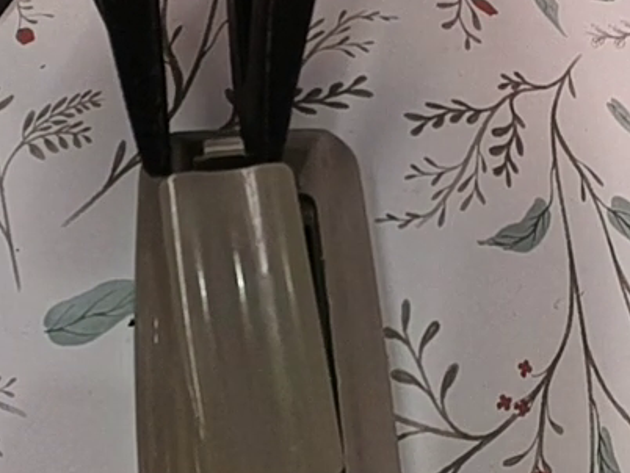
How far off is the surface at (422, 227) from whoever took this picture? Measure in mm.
132 millimeters
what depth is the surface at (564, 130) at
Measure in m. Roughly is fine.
0.16 meters
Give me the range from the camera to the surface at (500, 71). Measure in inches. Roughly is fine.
6 inches
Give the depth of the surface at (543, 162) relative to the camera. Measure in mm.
149 millimeters
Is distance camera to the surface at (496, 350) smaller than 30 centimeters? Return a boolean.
true
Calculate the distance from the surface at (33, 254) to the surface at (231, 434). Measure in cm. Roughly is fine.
7 centimeters
